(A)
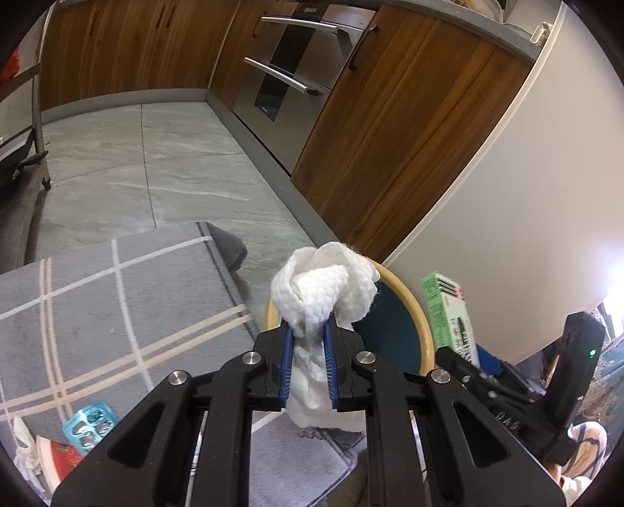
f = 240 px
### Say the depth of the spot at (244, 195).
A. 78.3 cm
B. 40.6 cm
A

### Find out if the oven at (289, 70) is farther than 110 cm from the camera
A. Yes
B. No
B

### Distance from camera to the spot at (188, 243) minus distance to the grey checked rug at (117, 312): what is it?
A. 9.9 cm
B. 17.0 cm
A

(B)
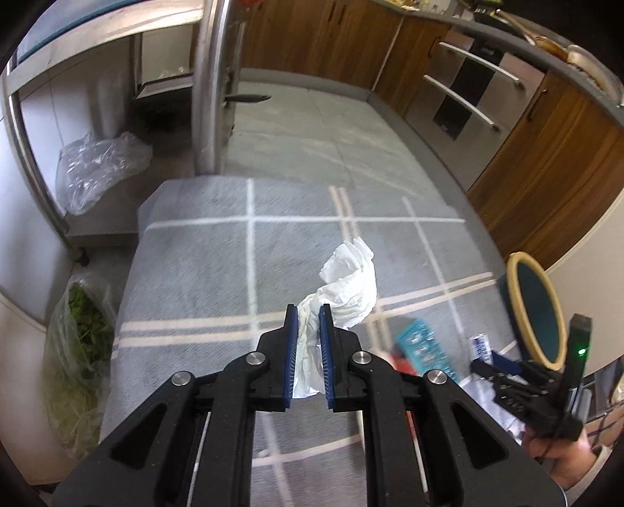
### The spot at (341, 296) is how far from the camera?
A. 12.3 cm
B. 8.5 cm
A

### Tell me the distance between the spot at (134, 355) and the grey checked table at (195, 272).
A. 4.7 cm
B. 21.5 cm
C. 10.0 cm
C

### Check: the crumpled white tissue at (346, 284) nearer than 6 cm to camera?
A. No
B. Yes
A

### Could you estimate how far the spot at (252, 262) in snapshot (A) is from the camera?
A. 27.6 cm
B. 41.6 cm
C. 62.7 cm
C

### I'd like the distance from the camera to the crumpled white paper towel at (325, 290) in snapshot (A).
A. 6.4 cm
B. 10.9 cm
B

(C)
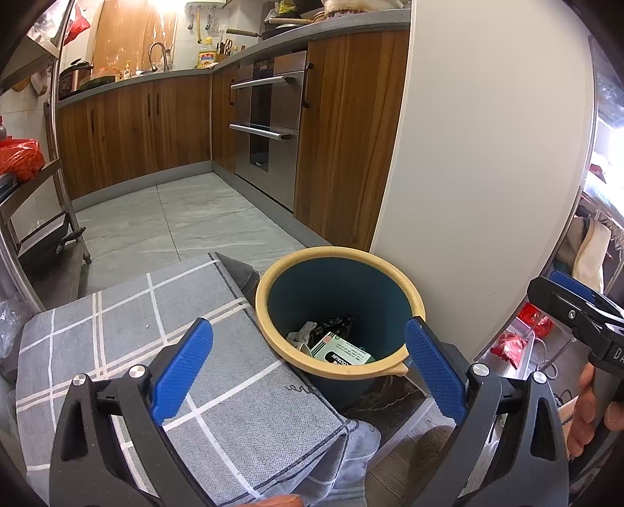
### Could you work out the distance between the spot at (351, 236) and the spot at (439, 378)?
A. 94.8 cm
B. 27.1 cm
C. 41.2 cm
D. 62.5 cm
D

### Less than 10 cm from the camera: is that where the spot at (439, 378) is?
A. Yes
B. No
A

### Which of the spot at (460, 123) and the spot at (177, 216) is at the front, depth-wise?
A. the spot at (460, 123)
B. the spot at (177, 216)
A

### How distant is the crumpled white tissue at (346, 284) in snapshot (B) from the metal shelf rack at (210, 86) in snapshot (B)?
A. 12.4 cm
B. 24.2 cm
B

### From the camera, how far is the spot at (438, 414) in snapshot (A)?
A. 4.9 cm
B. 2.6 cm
A

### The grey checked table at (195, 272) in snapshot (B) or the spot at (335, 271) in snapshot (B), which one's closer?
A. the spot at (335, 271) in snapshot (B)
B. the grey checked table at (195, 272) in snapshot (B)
A

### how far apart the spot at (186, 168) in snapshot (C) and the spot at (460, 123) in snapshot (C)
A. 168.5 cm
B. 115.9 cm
A

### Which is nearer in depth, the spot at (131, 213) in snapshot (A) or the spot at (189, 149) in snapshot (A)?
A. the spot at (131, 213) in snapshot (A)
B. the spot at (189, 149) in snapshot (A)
A

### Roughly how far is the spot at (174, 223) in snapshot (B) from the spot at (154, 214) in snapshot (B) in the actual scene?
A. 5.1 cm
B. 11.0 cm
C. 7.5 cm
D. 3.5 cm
D

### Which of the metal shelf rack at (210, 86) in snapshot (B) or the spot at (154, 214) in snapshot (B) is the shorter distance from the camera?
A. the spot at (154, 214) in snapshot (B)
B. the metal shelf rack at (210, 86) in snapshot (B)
B

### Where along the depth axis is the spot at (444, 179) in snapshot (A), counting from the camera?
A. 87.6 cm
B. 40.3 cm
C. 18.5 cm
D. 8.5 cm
B

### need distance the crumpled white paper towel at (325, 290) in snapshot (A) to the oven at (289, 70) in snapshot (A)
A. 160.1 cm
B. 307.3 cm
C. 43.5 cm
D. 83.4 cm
D

